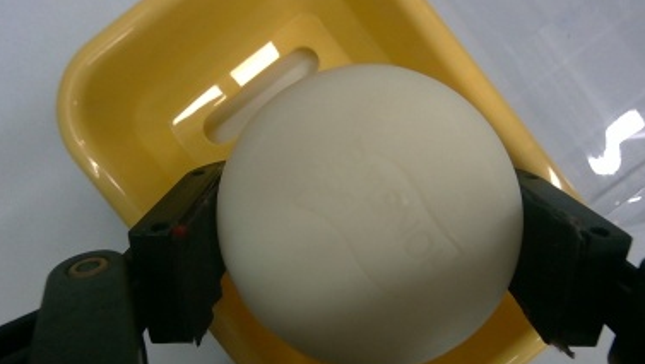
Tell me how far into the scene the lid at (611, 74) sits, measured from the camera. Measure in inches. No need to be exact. Around 5 in.
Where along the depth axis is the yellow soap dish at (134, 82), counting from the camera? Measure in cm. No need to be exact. Maybe 10 cm.
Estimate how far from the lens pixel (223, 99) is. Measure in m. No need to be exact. 0.12 m or so.
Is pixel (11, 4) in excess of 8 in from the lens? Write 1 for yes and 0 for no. 0
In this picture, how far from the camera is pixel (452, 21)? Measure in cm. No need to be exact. Estimated at 13 cm.
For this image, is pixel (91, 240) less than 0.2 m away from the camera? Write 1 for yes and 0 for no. 1
